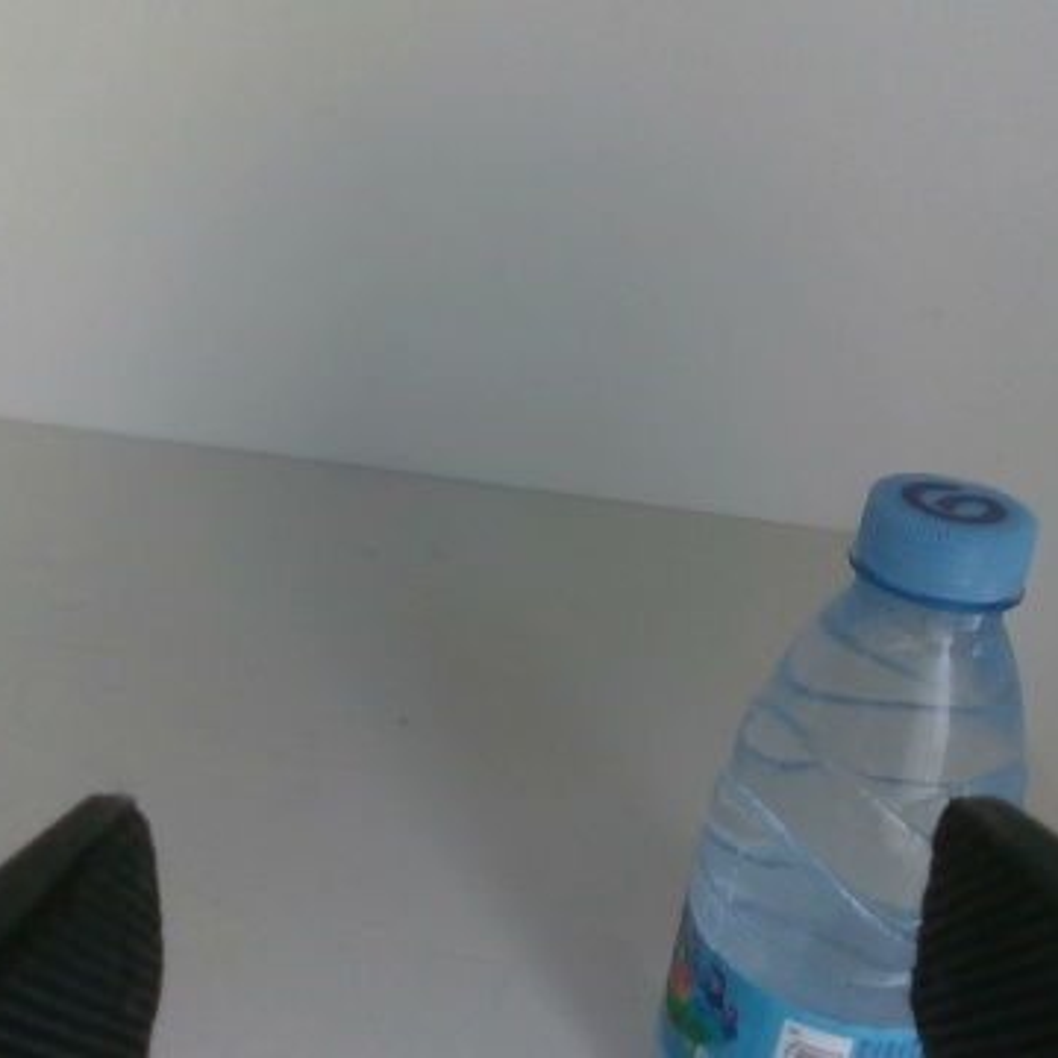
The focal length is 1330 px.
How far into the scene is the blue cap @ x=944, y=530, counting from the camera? 23.4 cm
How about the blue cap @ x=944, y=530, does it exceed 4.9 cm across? No
